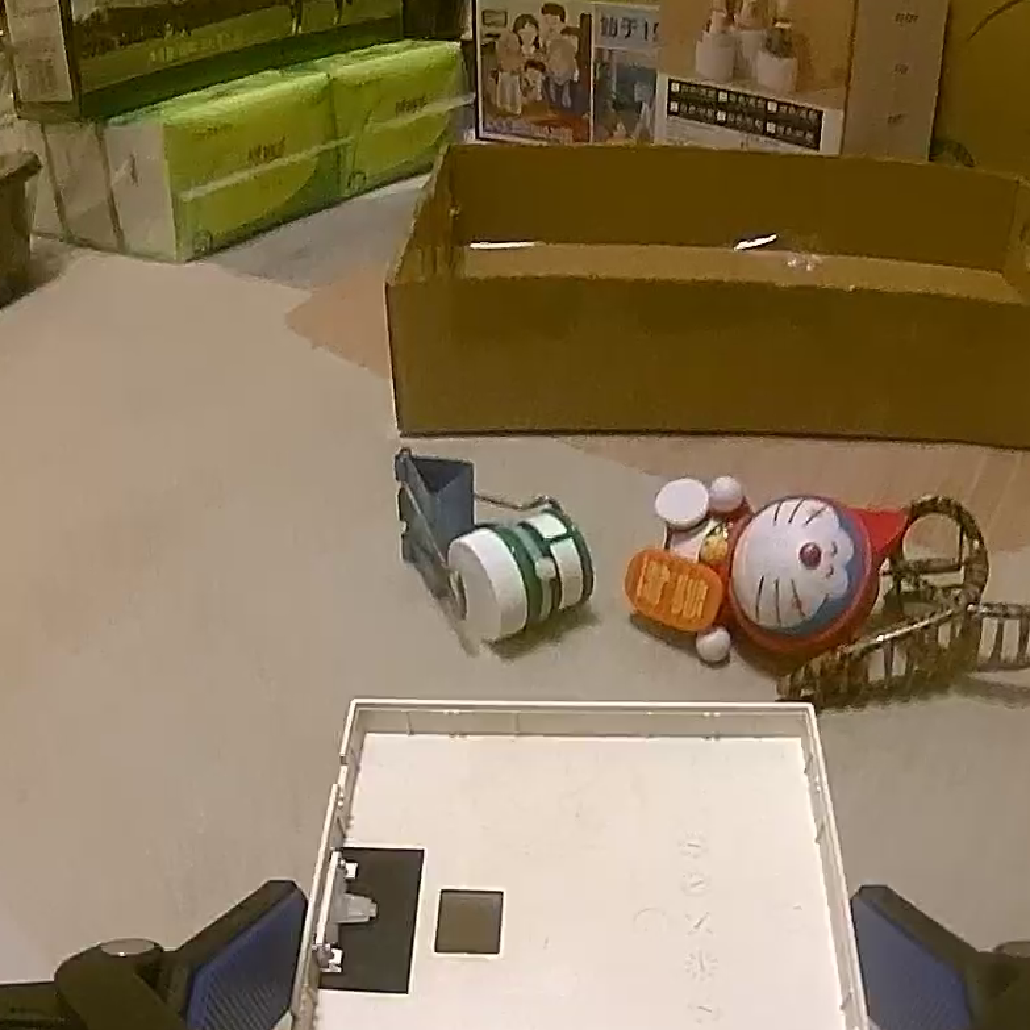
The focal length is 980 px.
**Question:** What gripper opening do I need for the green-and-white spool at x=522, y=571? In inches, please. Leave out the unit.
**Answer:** 1.5

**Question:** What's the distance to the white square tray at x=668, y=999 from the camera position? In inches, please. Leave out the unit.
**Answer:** 5.7

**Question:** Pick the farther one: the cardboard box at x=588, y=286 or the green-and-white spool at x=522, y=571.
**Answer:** cardboard box

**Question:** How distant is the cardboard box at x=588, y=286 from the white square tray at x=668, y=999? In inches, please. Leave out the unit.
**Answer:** 10.3

